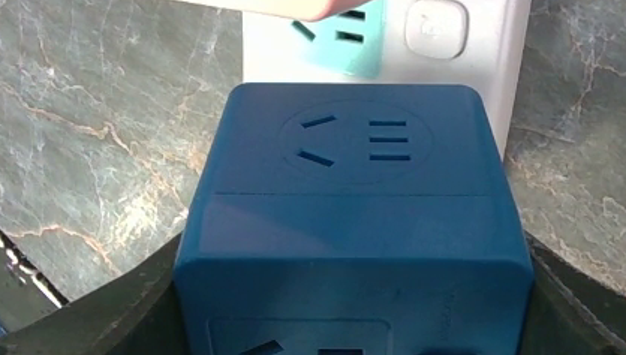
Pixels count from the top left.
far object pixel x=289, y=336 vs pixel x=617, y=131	pixel x=617, y=131
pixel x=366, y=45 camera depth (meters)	0.173
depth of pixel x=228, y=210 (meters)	0.114
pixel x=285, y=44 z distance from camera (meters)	0.185
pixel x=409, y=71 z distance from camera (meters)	0.171
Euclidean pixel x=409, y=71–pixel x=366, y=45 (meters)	0.014
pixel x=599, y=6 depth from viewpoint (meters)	0.169
